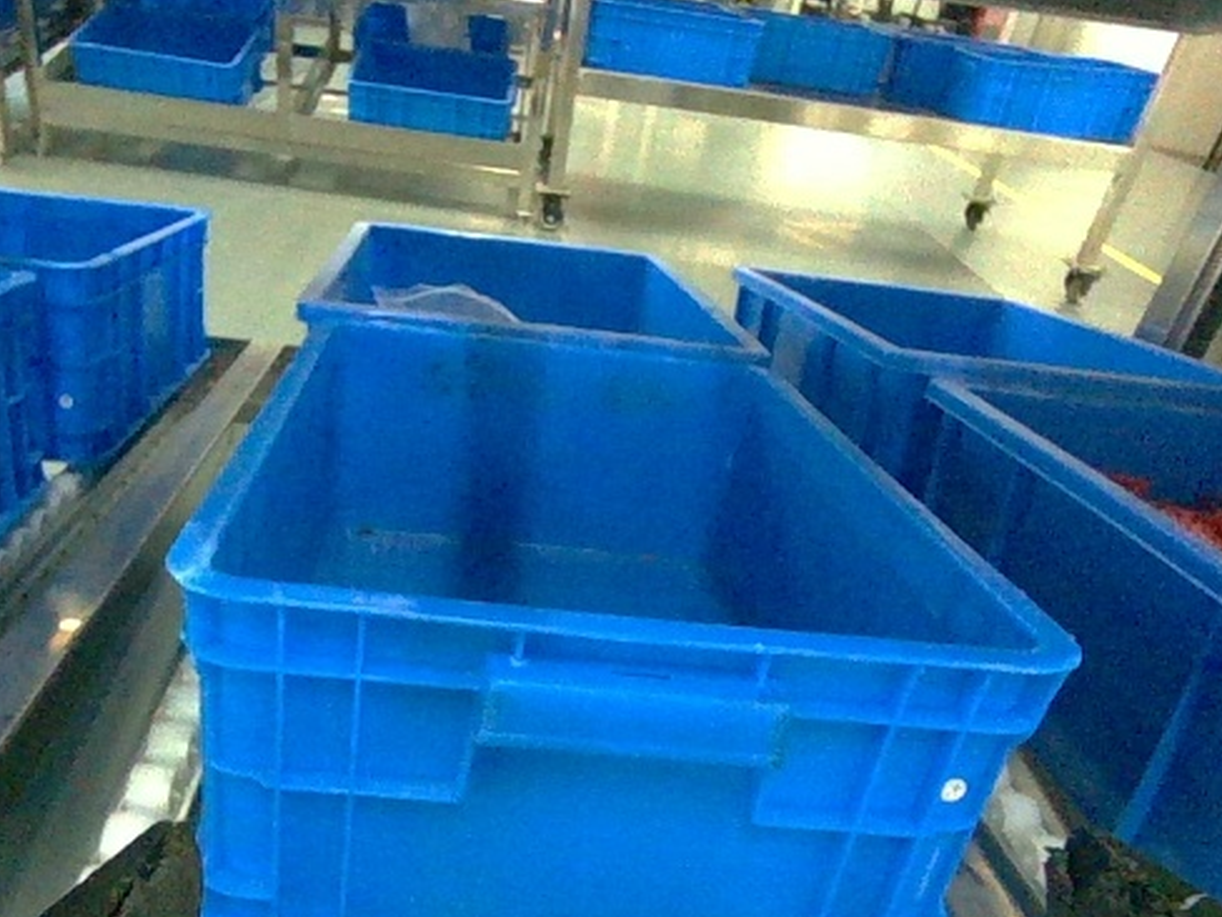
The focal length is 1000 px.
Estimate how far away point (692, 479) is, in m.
0.783
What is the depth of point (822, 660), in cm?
33.9
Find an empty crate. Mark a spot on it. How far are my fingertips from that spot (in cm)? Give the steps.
Where the fingertips would meet: pixel (579, 799), depth ≈ 10.1 cm
Empty crate: pixel (594, 652), depth ≈ 33.3 cm
Ahead = object depth − fingertip depth = 33.3 − 10.1 = 23.2 cm
Right of the fingertips ≈ 2.6 cm
Down from the fingertips ≈ 0.4 cm
Straight-line distance = √(ahead² + right² + down²) = √(23.2² + 2.6² + 0.4²) = 23.3 cm
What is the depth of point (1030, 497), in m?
0.622
